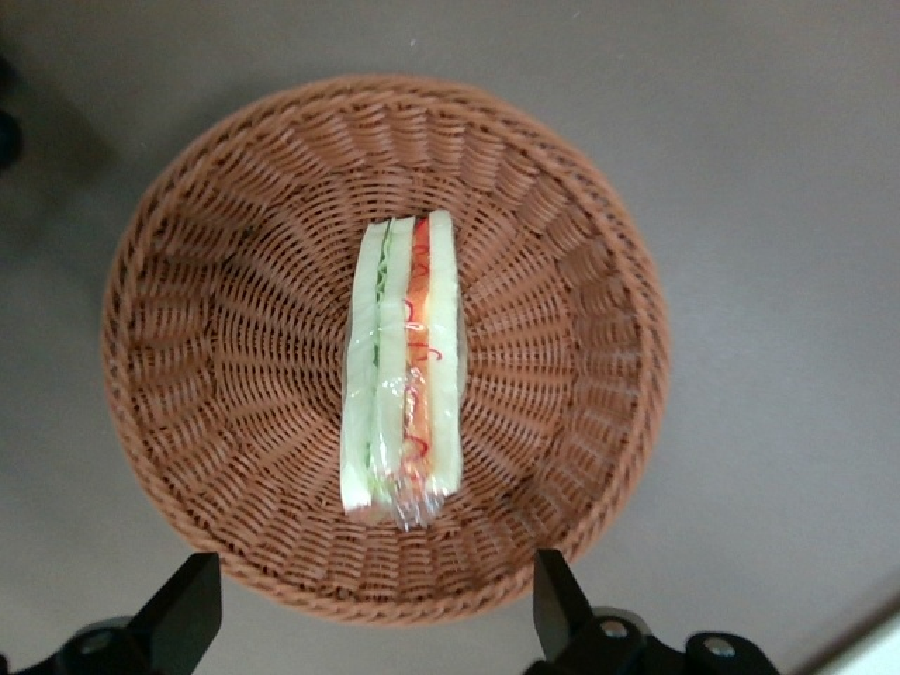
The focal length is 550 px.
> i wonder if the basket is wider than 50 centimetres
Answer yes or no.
No.
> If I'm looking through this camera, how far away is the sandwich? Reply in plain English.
That's 23.2 centimetres.
